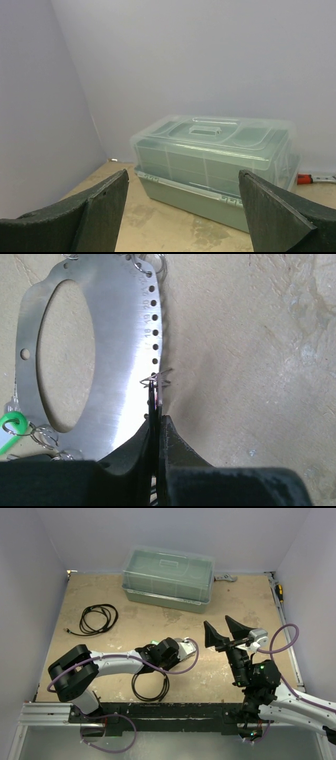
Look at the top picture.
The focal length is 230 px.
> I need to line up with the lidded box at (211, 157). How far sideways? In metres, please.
0.056 metres to the right.
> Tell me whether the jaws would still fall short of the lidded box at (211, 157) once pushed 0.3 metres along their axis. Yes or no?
No.
